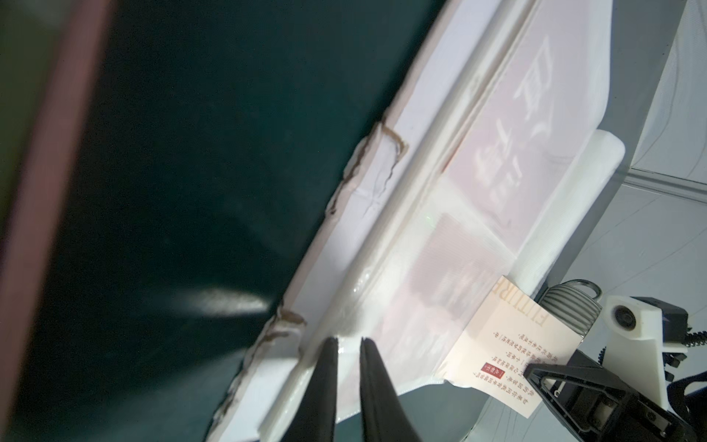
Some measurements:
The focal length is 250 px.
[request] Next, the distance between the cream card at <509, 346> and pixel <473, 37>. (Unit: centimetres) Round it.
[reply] Around 24 centimeters
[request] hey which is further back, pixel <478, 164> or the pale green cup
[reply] The camera can't see the pale green cup from here.
